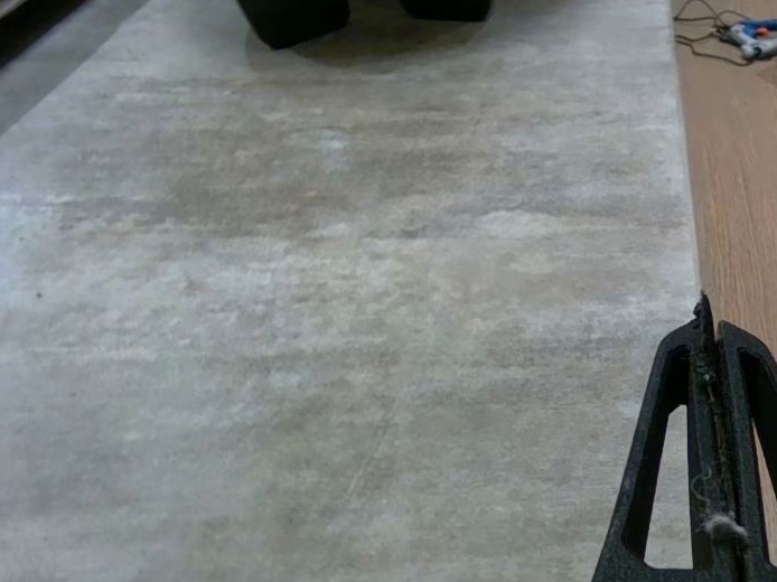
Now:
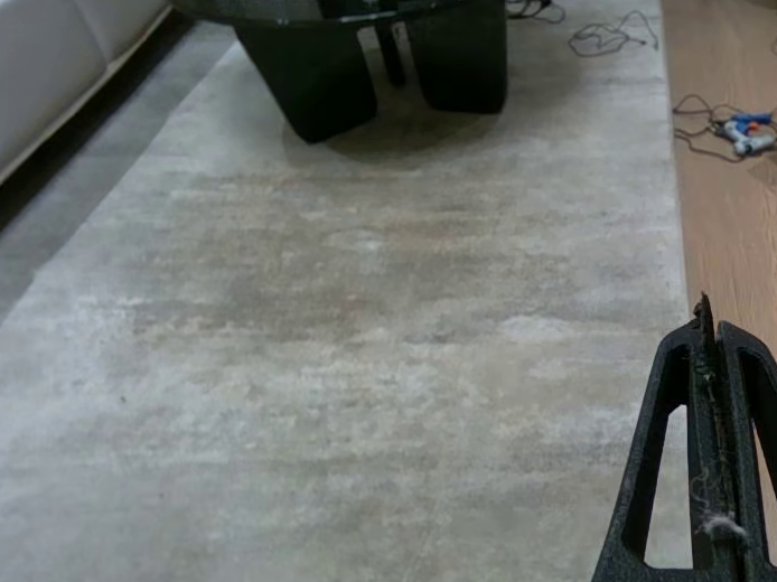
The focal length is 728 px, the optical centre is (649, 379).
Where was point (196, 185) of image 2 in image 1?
[145, 88]
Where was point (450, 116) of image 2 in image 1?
[430, 24]
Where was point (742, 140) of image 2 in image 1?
[750, 43]
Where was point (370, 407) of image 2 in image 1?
[324, 303]
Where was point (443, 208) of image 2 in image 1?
[419, 109]
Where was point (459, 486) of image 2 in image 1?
[424, 383]
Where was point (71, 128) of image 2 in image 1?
[10, 34]
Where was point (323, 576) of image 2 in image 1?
[256, 480]
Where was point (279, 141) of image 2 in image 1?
[241, 47]
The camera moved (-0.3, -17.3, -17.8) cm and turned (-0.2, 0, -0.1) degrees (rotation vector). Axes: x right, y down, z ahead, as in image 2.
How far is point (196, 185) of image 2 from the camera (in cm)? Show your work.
Same point in image 1: (145, 88)
Lens distortion: small
Without the rotation = (145, 88) rotated by (0.2, 0, 0.1) degrees = (145, 84)
Disparity in y = 84 − 185 = -101 px
Pixels from centre = 84 − 379 = -295 px
Depth = (focal length × move down − pixels from centre × move ahead) / disparity = (728 × (-17.3) − (-295) × (-17.8)) / (-101) = (-12594.4 − 5251) / (-101) = -17845.4 / (-101) = 176.7 cm
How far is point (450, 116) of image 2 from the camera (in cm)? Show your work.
Same point in image 1: (430, 24)
Lens distortion: small
Without the rotation = (430, 24) rotated by (0.2, 0, 0.1) degrees = (430, 20)
Disparity in y = 20 − 116 = -96 px
Pixels from centre = 20 − 379 = -359 px
Depth = (focal length × move down − pixels from centre × move ahead) / disparity = (728 × (-17.3) − (-359) × (-17.8)) / (-96) = (-12594.4 − 6390.2) / (-96) = -18984.6 / (-96) = 197.8 cm
